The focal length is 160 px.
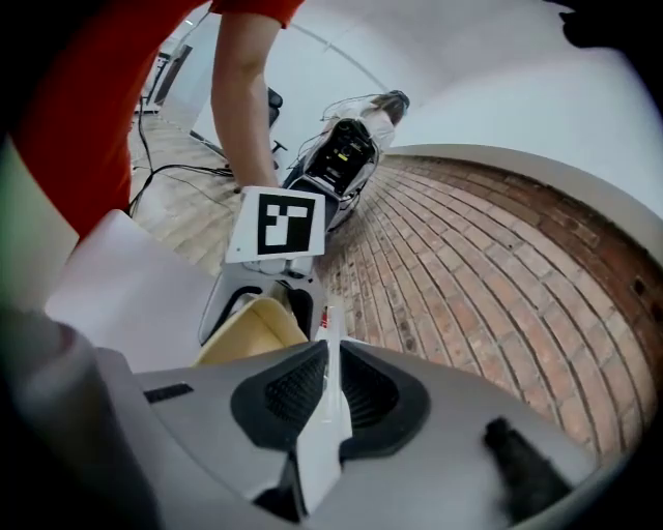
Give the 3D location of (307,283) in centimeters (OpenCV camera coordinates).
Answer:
(-3.4, 2.3, 19.7)

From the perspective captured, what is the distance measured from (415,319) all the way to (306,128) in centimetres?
242.8

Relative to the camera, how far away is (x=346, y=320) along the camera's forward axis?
0.715 meters

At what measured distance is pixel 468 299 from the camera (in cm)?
35.3

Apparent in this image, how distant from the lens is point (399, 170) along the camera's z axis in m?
1.218

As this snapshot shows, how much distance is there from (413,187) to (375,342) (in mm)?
933

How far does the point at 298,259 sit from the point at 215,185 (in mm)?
1998

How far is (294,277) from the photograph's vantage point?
0.594ft

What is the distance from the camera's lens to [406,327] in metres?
0.463

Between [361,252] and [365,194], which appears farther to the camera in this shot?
[365,194]

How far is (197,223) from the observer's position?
106.0 centimetres

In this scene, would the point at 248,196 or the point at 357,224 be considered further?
the point at 357,224

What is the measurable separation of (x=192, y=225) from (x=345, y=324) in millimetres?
1400

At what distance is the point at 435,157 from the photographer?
2.731ft

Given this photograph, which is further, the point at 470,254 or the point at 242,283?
the point at 470,254

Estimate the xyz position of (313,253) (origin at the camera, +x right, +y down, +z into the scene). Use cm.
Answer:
(-2.1, -1.2, 16.0)

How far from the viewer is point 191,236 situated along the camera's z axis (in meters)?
0.977
